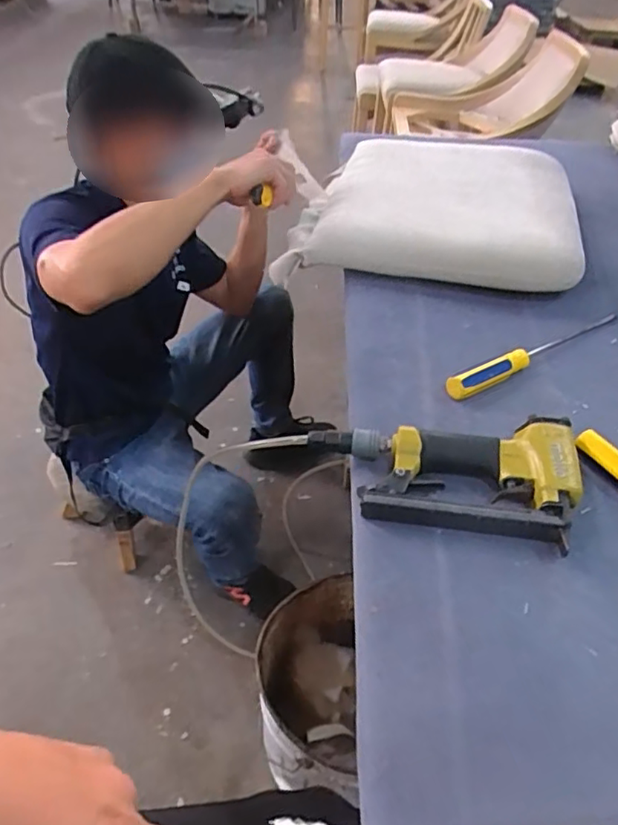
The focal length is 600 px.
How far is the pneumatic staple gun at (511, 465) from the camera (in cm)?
55.9
